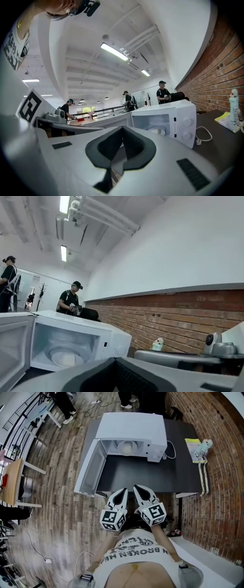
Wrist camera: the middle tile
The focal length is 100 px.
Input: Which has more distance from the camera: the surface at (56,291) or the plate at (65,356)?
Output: The surface at (56,291)
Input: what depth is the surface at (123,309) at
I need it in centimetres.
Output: About 155.9 centimetres
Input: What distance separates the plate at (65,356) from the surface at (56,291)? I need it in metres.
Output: About 4.581 metres
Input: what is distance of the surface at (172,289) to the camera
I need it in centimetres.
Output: About 82.2 centimetres
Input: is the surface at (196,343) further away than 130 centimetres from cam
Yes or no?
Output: No
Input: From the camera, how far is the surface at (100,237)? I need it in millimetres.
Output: About 2656 millimetres
